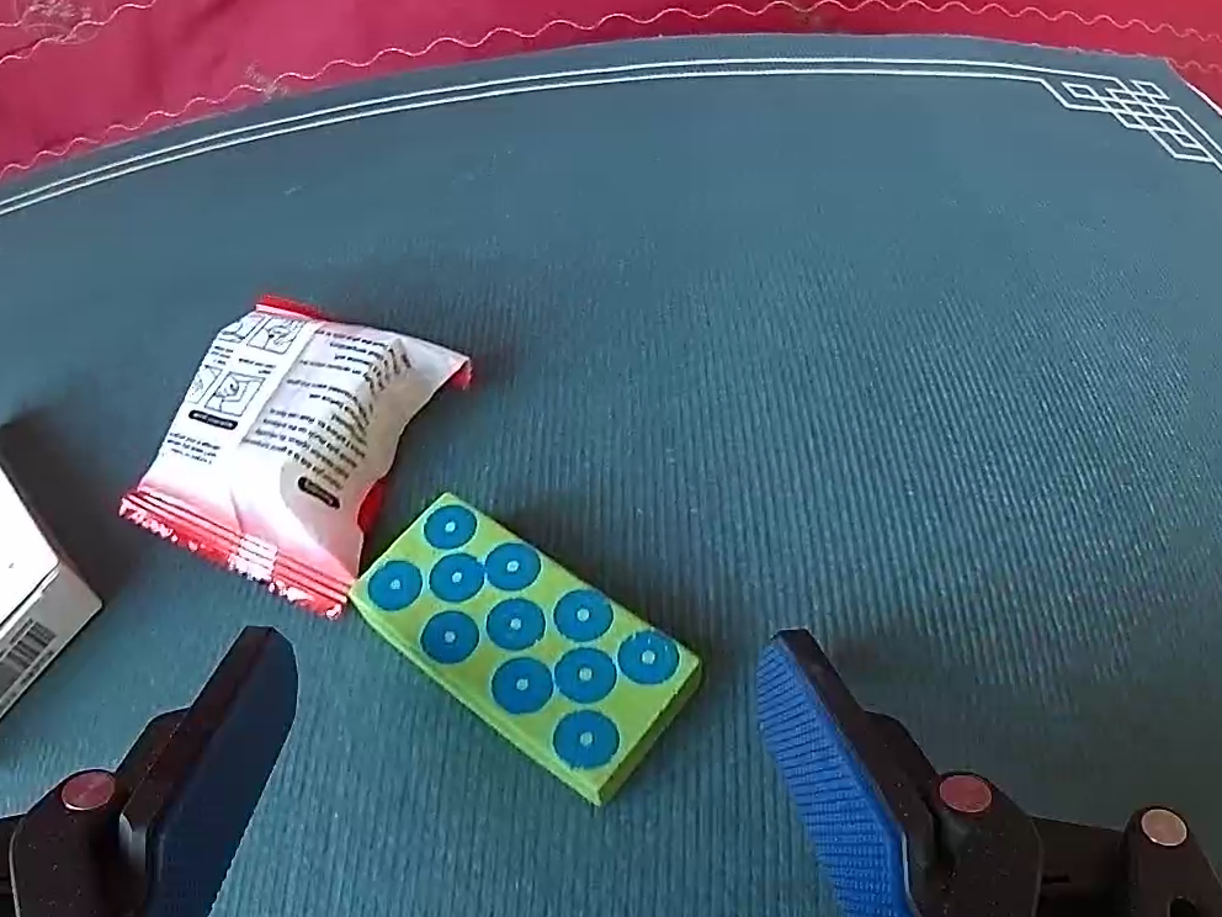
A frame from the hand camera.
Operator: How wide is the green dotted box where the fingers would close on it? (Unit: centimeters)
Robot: Roughly 2.9 centimeters.
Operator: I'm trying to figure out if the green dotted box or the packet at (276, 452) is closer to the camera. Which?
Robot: The green dotted box.
